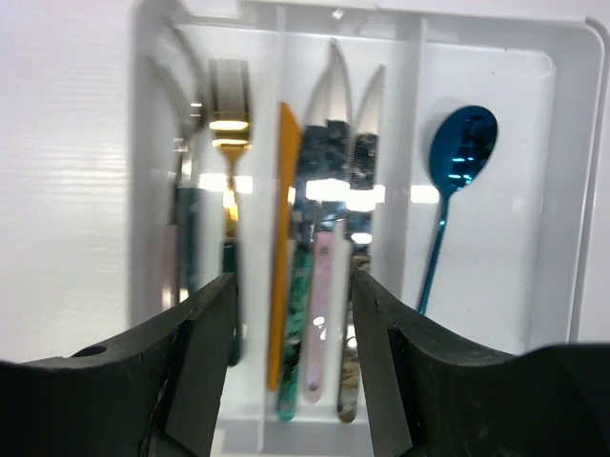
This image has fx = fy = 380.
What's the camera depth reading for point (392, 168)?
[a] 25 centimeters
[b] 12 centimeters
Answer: [a]
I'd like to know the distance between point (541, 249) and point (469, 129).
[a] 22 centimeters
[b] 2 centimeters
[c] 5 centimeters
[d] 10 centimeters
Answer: [d]
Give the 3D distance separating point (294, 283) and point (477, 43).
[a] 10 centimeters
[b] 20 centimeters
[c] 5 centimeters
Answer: [b]
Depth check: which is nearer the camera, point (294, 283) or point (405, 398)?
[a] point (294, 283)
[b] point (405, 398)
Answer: [b]
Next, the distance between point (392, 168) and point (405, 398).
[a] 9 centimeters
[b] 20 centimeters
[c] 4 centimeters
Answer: [b]
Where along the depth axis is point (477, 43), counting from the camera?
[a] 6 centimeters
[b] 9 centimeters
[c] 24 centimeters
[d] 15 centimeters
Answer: [c]
